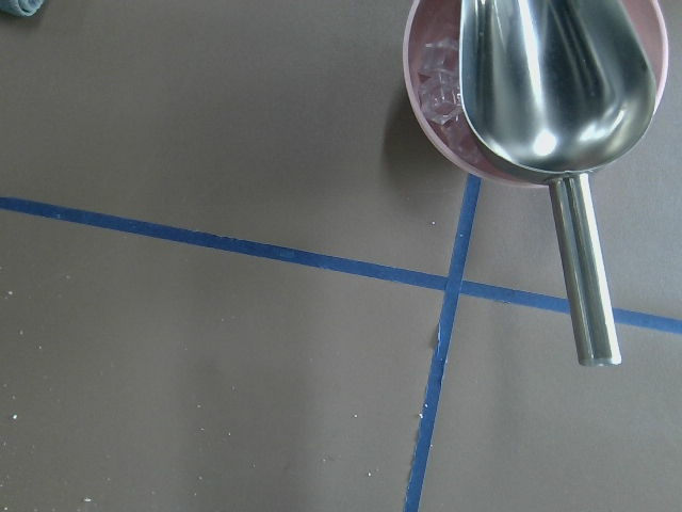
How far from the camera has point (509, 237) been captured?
350mm

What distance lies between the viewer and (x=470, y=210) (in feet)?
1.148

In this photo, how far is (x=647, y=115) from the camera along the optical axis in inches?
10.02

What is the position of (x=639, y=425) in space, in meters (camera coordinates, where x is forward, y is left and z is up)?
(0.349, -0.212, -0.121)

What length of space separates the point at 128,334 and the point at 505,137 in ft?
0.936

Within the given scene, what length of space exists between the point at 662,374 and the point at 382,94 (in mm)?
281

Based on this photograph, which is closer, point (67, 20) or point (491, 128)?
point (491, 128)

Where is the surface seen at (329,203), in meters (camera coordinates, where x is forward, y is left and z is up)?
(0.352, 0.009, 0.037)

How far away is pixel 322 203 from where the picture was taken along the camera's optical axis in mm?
352

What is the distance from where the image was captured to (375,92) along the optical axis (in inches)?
13.80

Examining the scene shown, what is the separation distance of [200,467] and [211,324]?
4.08 inches

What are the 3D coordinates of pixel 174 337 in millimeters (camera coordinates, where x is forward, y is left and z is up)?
(355, 121, -60)

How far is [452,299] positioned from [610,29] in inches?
7.37

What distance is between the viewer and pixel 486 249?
13.78 inches

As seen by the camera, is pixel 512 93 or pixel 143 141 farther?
pixel 143 141

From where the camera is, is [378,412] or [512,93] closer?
[512,93]

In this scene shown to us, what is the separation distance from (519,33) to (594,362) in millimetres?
179

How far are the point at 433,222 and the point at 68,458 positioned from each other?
0.315 meters

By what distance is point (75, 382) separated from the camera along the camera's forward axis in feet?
1.171

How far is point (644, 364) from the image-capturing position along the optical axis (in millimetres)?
349

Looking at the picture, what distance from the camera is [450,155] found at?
0.943ft
